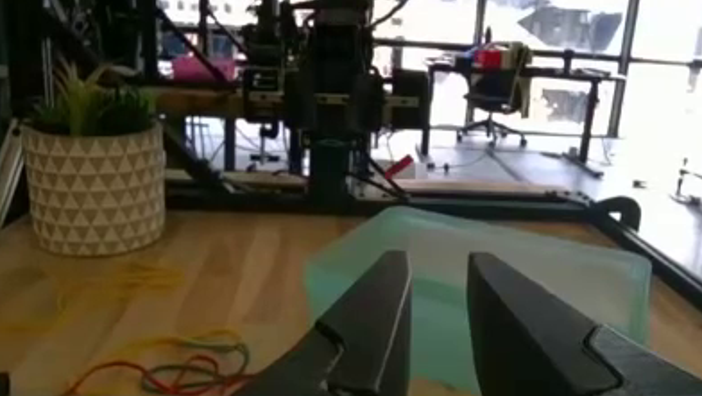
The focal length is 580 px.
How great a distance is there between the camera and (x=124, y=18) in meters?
2.424

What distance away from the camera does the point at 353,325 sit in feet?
0.246

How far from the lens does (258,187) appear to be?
803 mm

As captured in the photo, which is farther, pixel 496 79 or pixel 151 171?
pixel 496 79

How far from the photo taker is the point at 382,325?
0.245 feet

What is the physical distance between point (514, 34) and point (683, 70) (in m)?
1.432

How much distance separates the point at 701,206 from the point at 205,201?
3952mm

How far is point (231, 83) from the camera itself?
1.796 meters

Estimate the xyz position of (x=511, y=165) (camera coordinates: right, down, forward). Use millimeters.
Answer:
(1165, -234, 4147)

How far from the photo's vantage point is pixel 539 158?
4.470m

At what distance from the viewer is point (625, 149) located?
15.056ft

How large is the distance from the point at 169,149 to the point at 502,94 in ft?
12.139

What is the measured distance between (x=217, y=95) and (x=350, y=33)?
1.217m

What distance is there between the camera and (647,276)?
18.66 inches

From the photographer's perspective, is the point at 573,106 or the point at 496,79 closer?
the point at 496,79

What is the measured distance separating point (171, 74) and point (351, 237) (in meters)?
1.522

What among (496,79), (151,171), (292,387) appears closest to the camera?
(292,387)

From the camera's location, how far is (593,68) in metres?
4.587

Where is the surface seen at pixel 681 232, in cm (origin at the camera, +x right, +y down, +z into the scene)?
(197.9, 20.5, 333.8)

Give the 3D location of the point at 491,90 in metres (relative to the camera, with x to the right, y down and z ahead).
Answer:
(1.024, -0.781, 4.152)

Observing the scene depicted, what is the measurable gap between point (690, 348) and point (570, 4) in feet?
15.506

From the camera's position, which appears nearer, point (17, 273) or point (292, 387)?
point (292, 387)

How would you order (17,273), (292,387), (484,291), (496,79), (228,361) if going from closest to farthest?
(292,387)
(484,291)
(228,361)
(17,273)
(496,79)
